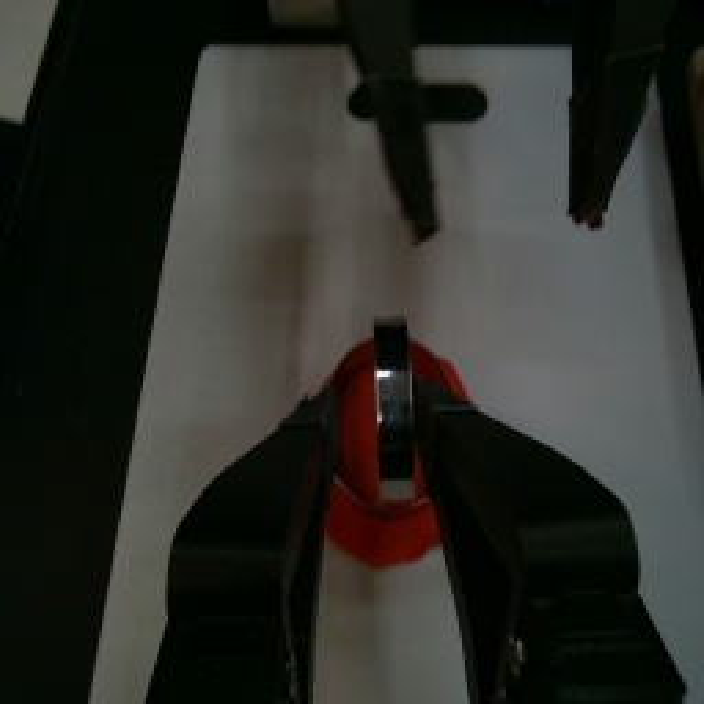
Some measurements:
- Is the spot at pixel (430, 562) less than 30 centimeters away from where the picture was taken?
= Yep
